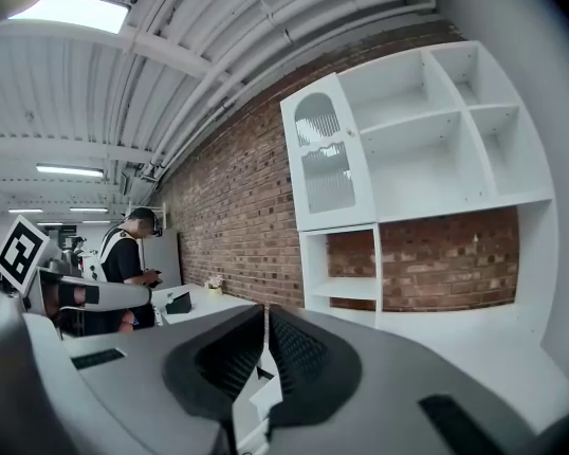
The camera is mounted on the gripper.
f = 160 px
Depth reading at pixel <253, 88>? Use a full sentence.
Along the camera's viewing axis, pixel <253, 88> is 113.5 cm out.
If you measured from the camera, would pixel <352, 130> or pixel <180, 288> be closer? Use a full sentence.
In this photo, of pixel <352, 130> and pixel <180, 288>, the one closer to the camera is pixel <352, 130>.
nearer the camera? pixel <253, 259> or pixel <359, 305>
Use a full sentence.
Comparing pixel <253, 259> with pixel <359, 305>, the nearer to the camera is pixel <359, 305>.
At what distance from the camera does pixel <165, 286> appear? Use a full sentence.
The distance from the camera to pixel <165, 286> is 181.6 cm.
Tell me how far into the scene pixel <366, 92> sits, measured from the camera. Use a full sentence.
The scene depth at pixel <366, 92> is 59.2 cm.
